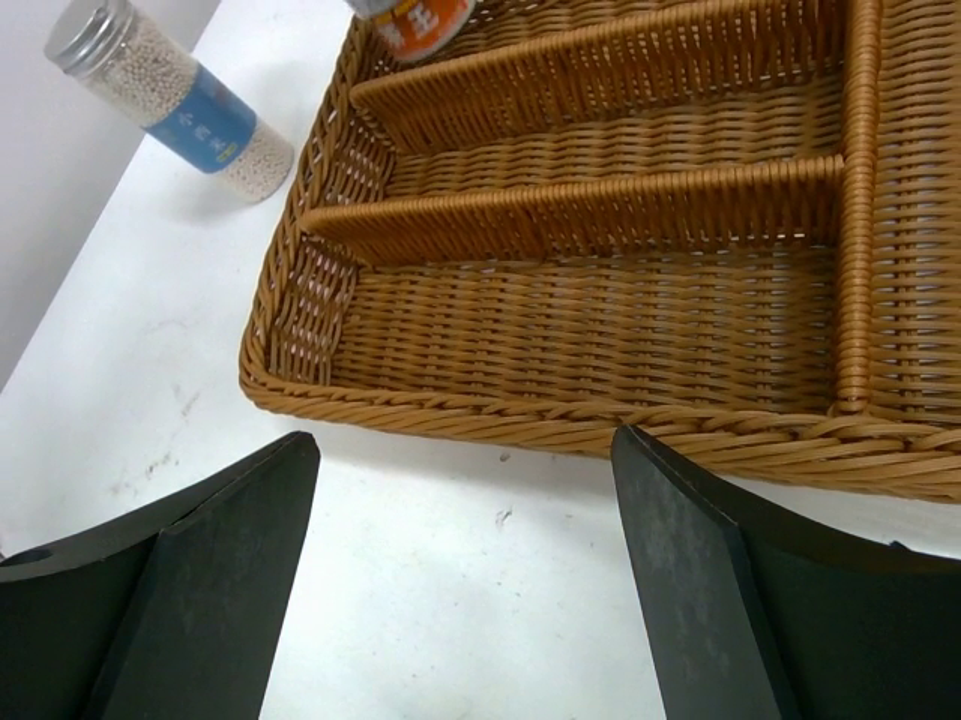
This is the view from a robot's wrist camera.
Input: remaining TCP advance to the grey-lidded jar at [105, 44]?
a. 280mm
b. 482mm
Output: a.
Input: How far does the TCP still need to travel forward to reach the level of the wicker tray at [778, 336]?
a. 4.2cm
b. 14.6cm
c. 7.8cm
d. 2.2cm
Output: c.
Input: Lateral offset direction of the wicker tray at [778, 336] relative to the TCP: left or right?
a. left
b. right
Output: b.
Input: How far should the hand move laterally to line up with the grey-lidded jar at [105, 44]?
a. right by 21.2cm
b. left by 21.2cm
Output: b.
